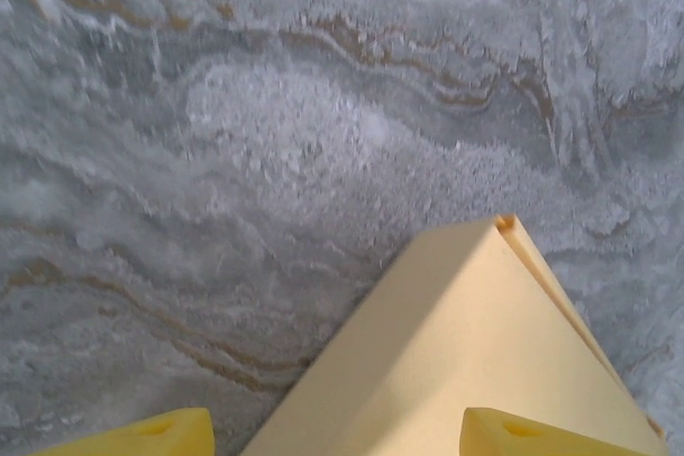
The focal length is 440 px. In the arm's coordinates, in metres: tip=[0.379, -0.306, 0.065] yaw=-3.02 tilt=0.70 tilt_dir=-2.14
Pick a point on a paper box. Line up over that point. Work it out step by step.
Paper box: at (448, 379)
Going straight down, the gripper lands at: (263, 391)
Gap right in the picture ~ 0.036 m
Gap up in the picture ~ 0.008 m
Picture right, in the arm's axes = (cos(yaw), sin(yaw)) = (cos(-3.02), sin(-3.02)) = (-0.993, -0.121)
Picture up, in the arm's axes = (-sin(yaw), cos(yaw)) = (0.121, -0.993)
Move = gap right * picture right + gap up * picture up = 0.036 * (-0.993, -0.121) + 0.008 * (0.121, -0.993) = (-0.035, -0.012) m
New position = tip + move = (0.379, -0.306) + (-0.035, -0.012) = (0.344, -0.318) m
Distance to move = sqrt((-0.035)**2 + (-0.012)**2) = 0.037 m
Lined up to begin with (within 0.02 m)? 0.037 >= 0.02, so no
